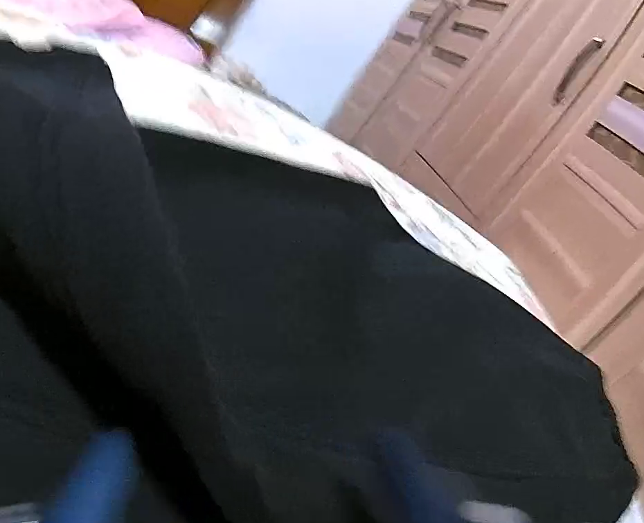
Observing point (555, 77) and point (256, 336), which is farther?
point (555, 77)

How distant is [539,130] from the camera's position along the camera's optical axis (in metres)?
0.82

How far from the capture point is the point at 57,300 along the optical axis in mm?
121

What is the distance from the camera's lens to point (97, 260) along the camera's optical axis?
0.395 ft

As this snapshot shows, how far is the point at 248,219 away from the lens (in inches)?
10.00

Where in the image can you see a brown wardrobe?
(636, 145)

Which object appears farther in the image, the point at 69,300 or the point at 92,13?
the point at 92,13

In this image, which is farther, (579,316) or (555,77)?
(555,77)

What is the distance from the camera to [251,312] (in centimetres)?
19.7

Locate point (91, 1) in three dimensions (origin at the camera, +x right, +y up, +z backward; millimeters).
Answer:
(-623, 805, -961)

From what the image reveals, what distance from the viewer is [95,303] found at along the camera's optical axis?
11.7cm

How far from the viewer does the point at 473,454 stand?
0.655ft

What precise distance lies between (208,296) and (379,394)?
3.74 inches

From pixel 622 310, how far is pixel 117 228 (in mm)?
697

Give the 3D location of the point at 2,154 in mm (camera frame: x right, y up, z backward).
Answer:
(-119, 47, -128)

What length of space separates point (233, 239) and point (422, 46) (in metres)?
1.47

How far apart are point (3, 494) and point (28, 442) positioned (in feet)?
0.06

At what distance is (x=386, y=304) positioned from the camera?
267mm
